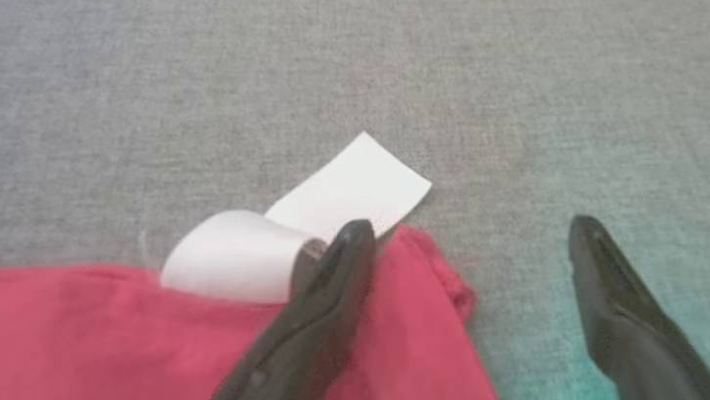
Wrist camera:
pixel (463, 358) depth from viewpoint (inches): 3.7
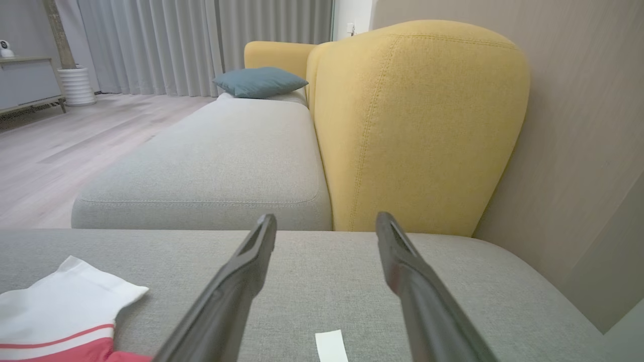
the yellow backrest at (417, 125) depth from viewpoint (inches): 15.6
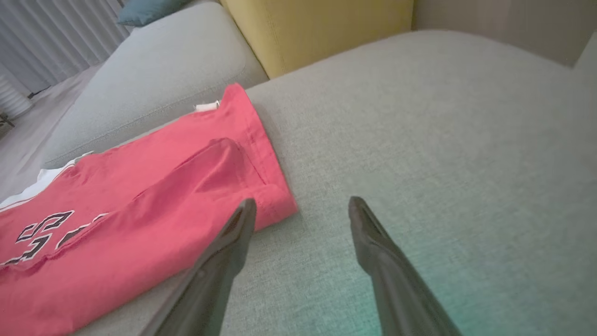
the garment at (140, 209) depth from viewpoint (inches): 6.9
